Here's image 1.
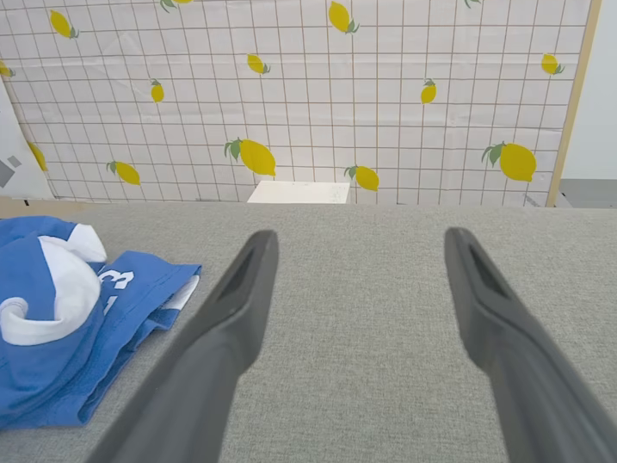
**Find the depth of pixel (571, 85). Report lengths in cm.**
About 77.6 cm from the camera.

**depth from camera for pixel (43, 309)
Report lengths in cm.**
About 27.4 cm.

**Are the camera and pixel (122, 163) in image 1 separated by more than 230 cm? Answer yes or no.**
no

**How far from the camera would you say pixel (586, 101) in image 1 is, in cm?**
92.8 cm from the camera.

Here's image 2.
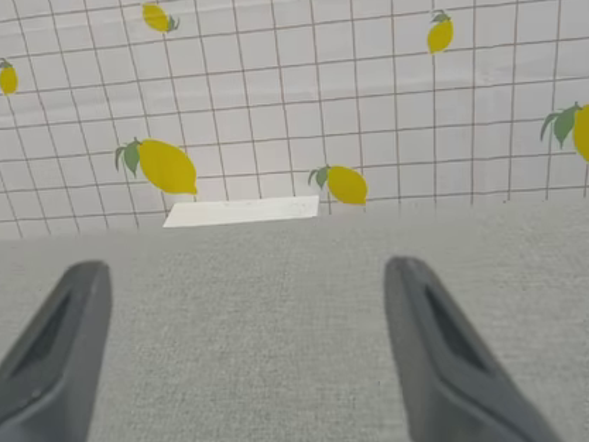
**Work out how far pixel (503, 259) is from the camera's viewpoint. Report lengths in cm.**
About 39.1 cm.

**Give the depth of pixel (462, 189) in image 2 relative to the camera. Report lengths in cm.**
It's 97.4 cm away.

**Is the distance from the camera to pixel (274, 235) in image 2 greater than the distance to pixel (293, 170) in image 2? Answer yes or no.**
no

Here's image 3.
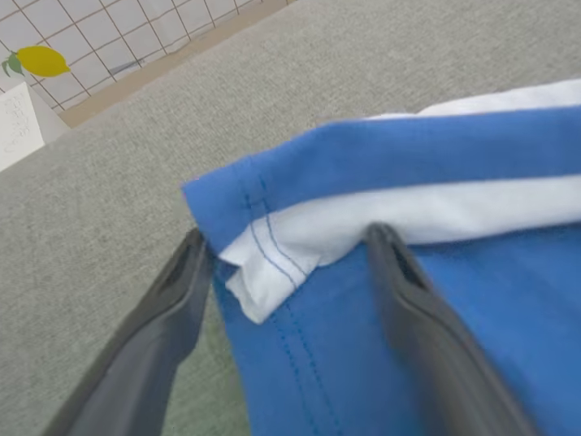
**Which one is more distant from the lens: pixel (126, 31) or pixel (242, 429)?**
Pixel (126, 31) is further.

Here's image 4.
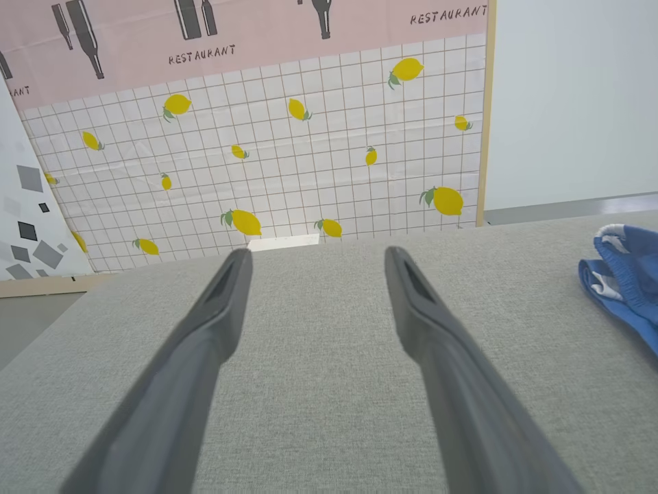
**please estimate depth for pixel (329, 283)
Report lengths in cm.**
I'd estimate 37.8 cm.

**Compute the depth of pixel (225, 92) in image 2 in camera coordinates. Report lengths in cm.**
About 93.6 cm.

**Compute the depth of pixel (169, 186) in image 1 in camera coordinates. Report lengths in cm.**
107.9 cm.

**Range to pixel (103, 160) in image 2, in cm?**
Depth: 99.5 cm.

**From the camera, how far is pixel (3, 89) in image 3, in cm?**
Depth: 57.9 cm.

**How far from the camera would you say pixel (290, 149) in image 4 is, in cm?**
It's 89.2 cm away.

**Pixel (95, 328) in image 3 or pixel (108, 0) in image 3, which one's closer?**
Going with pixel (95, 328) in image 3.

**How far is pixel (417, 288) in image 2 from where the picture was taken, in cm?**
Around 10.4 cm.

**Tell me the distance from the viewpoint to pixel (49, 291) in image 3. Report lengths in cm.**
13.3 cm or so.

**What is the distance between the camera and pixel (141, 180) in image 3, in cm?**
Its depth is about 15.3 cm.

